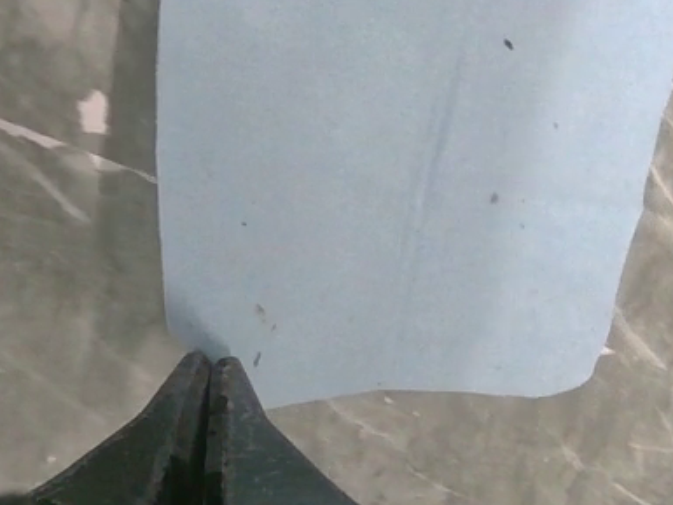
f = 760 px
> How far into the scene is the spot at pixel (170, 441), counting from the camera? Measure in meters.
0.095 m
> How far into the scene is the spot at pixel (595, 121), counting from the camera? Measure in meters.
0.201 m
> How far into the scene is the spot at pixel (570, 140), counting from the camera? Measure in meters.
0.200 m
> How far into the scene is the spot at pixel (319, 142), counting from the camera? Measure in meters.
0.176 m
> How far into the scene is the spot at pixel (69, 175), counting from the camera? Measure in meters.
0.157 m
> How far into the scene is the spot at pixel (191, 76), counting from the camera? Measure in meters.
0.162 m
